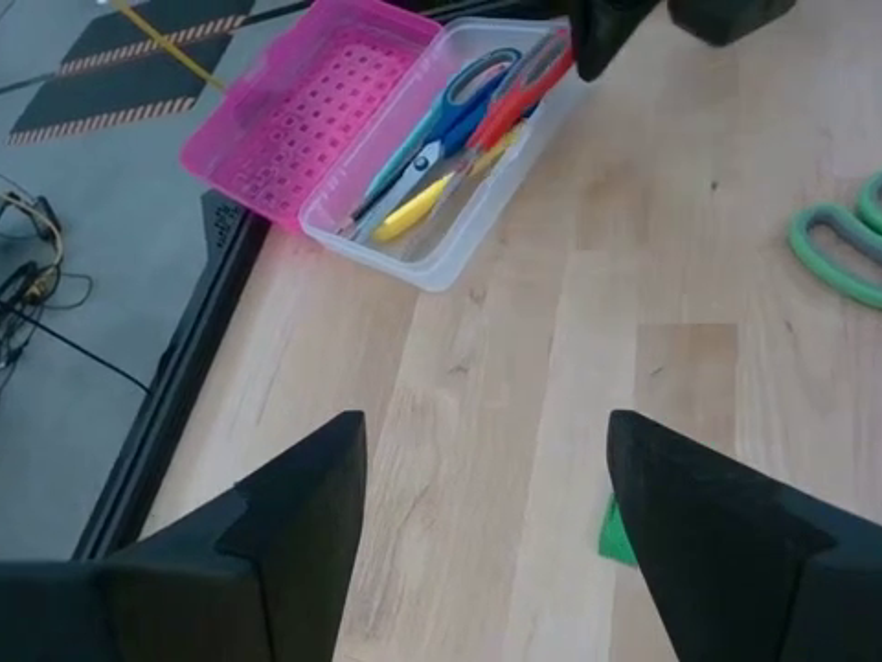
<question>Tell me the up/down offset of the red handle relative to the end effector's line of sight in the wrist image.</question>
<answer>8.4 cm up</answer>
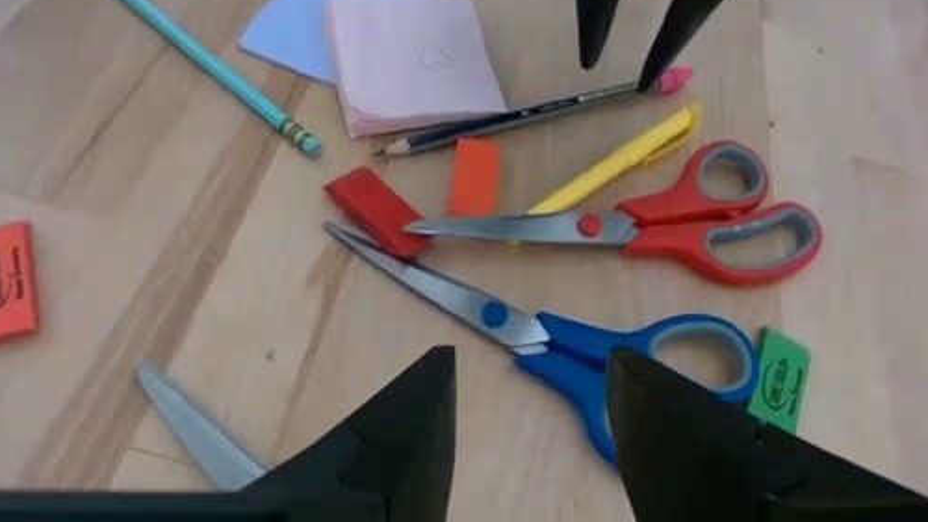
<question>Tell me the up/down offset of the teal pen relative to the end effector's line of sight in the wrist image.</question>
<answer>1.9 cm up</answer>
